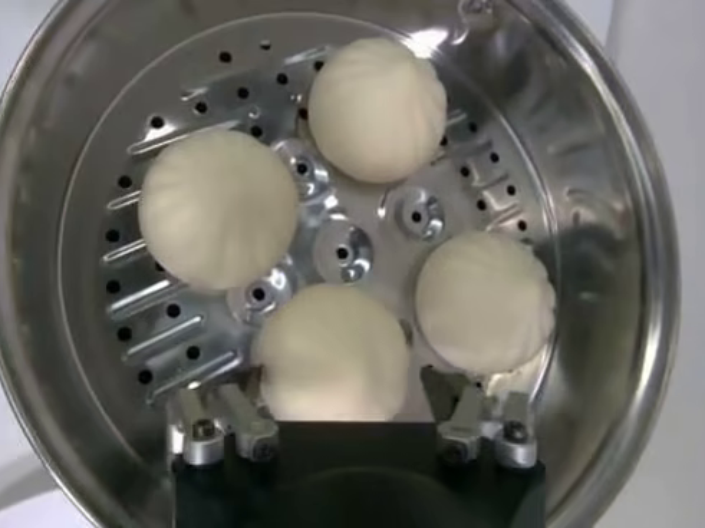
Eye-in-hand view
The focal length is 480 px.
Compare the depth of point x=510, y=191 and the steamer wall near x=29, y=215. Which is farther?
point x=510, y=191

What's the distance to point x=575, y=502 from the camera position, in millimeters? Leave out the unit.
216

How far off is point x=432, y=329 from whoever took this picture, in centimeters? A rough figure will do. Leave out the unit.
26

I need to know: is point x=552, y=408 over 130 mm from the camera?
yes

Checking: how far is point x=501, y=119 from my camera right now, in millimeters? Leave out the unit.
301

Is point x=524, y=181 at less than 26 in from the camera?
yes

